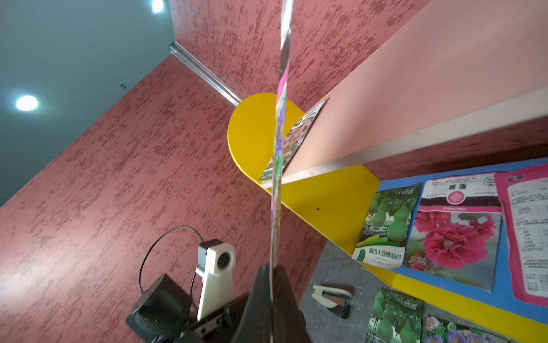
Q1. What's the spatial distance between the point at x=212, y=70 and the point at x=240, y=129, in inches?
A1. The Euclidean distance from the point at x=212, y=70 to the point at x=240, y=129 measures 19.9 inches.

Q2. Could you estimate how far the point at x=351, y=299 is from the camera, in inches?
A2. The camera is separated from the point at x=351, y=299 by 21.5 inches.

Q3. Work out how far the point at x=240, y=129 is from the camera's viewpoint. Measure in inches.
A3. Relative to the camera, the point at x=240, y=129 sits at a depth of 15.9 inches.

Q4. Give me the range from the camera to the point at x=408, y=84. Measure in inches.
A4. From where the picture was taken, the point at x=408, y=84 is about 5.7 inches away.

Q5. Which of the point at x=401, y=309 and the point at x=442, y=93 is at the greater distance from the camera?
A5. Comparing how far the point at x=401, y=309 and the point at x=442, y=93 are from the camera, the farther is the point at x=401, y=309.

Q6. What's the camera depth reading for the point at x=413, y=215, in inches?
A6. From the look of it, the point at x=413, y=215 is 14.7 inches from the camera.

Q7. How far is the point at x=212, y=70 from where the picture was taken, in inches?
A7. The range from the camera to the point at x=212, y=70 is 30.6 inches.

